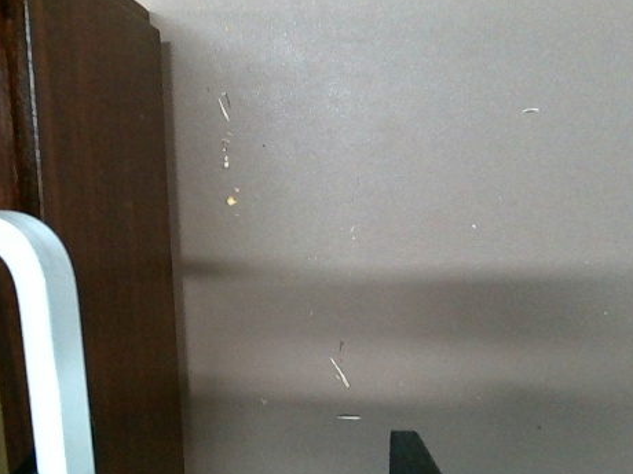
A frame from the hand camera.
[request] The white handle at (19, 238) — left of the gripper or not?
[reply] Yes
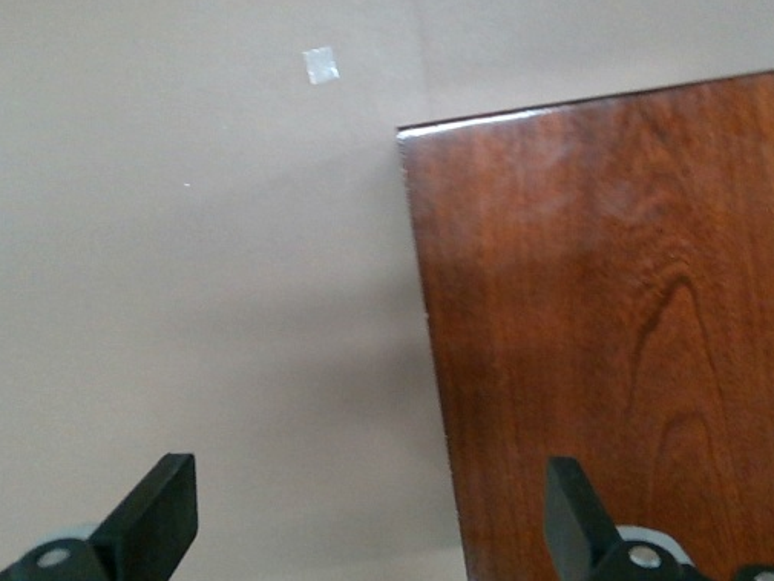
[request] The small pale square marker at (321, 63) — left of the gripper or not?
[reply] Yes
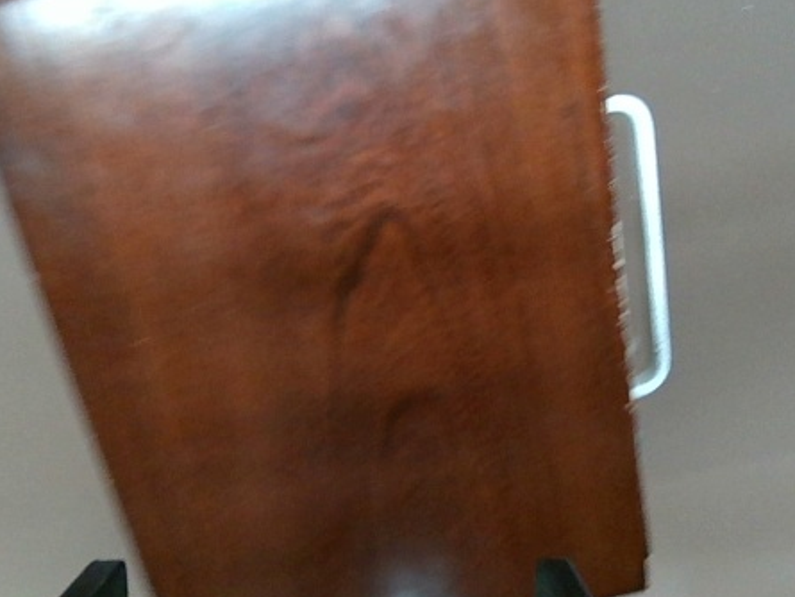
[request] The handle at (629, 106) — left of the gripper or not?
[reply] No
